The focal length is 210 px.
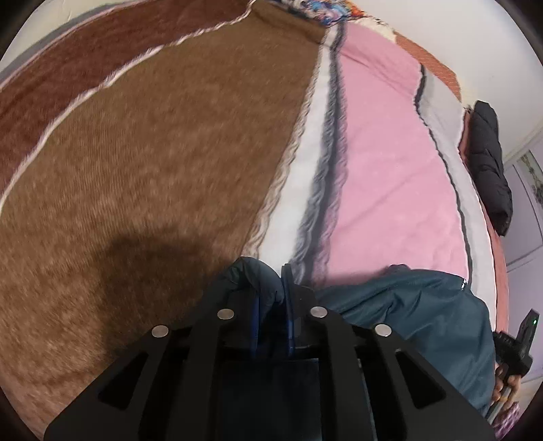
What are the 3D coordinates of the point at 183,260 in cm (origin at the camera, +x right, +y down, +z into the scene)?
(-6.2, 2.7, 13.9)

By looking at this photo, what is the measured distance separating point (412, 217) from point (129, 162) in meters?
0.342

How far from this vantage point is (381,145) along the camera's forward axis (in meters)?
0.289

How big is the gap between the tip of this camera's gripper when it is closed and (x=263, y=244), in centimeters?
3.9

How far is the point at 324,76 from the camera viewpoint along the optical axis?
350 mm

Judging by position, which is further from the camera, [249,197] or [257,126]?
[257,126]

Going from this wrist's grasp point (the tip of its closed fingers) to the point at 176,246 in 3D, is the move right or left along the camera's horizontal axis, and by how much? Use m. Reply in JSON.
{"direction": "left", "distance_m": 0.069}

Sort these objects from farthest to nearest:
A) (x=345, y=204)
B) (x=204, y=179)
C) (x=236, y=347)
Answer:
(x=345, y=204) > (x=204, y=179) > (x=236, y=347)

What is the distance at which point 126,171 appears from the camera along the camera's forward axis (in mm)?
147

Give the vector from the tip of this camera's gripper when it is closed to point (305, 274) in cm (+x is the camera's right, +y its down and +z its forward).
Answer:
(2.9, 0.8, 3.6)

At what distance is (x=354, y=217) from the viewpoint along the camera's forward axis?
0.675 feet

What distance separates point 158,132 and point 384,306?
271mm

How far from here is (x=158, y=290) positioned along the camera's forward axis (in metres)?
0.124

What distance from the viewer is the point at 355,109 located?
12.46 inches

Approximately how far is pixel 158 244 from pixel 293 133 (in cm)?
18.9

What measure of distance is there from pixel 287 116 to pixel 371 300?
0.231 meters

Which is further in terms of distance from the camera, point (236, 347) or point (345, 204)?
point (345, 204)

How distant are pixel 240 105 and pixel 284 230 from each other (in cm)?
16.4

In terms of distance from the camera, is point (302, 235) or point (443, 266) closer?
point (302, 235)

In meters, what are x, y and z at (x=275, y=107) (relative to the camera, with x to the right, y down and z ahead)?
(0.006, -0.150, 0.243)

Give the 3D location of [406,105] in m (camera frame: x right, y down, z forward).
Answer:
(0.444, -0.384, 0.497)

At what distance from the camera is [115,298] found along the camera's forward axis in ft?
0.360

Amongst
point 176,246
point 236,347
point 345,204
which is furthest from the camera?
point 345,204

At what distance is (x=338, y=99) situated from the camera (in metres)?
0.312

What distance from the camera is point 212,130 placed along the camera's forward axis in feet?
0.639

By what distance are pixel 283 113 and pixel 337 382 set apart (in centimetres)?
27.4

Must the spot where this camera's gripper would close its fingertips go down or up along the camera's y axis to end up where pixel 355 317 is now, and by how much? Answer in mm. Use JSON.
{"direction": "down", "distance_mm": 44}
